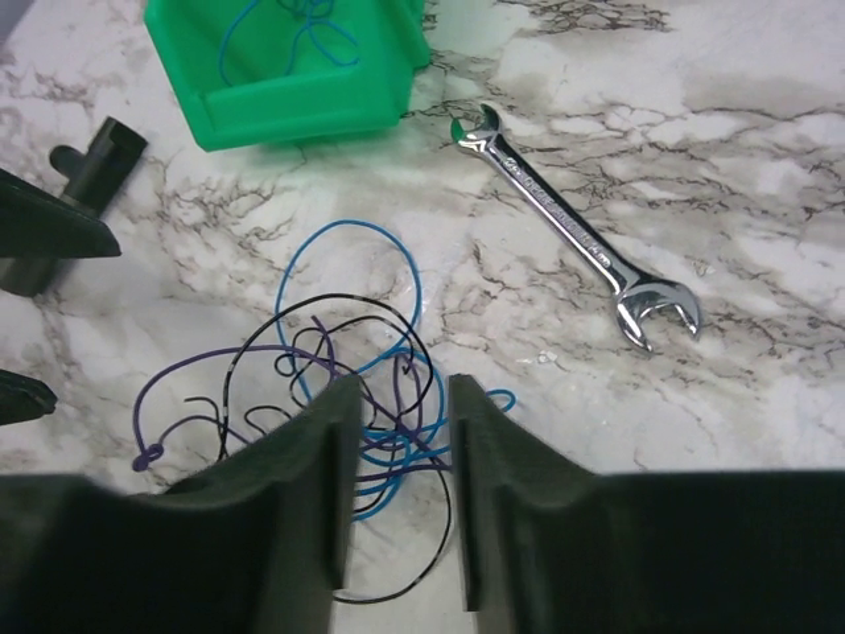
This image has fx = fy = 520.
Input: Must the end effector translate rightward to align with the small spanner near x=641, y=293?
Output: yes
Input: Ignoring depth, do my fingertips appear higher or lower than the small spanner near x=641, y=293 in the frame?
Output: In the frame, the fingertips appear lower than the small spanner near x=641, y=293.
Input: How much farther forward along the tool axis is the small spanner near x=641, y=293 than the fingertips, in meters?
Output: 0.054 m more.
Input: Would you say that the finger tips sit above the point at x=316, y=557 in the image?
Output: Yes.
